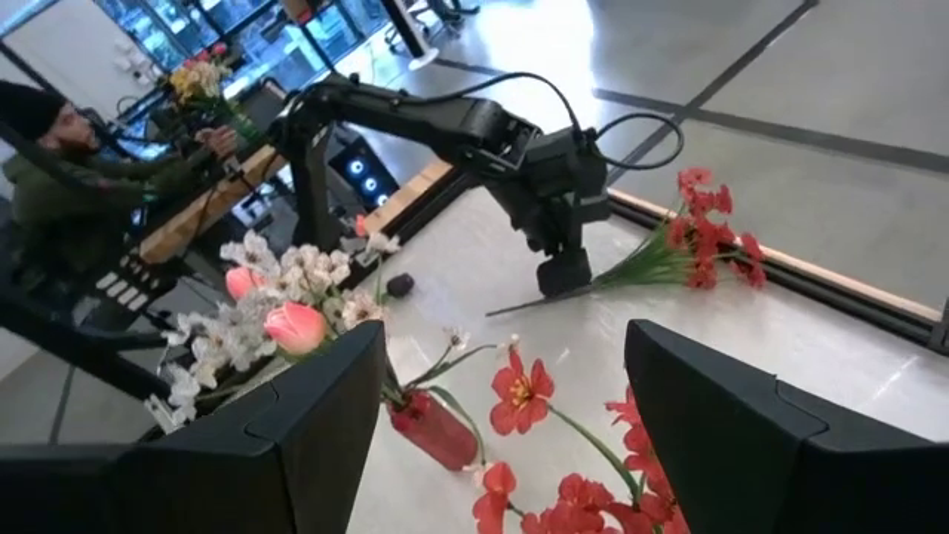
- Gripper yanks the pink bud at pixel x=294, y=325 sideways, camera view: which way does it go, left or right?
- Right.
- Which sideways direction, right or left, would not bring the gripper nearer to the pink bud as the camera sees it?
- Right.
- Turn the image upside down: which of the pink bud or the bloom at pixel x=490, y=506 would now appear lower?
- The pink bud.
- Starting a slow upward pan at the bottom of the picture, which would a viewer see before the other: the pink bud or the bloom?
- The bloom.
